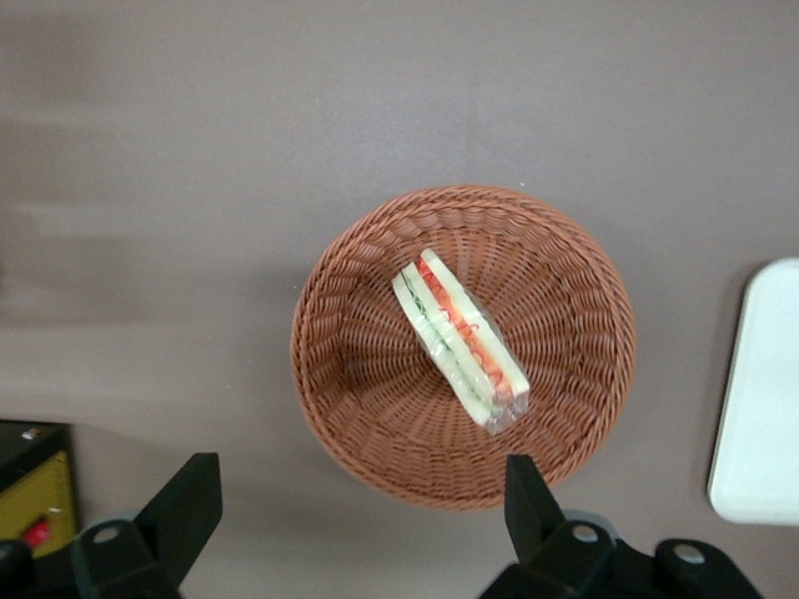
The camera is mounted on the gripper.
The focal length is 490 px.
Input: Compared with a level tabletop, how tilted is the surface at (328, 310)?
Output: ~62 degrees
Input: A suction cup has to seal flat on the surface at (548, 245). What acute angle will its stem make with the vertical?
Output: ~64 degrees
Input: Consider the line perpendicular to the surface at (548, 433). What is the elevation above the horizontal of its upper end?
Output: ~35 degrees
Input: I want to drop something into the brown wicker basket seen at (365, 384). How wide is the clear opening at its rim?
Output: ~27 cm
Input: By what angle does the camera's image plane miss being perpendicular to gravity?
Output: ~12 degrees
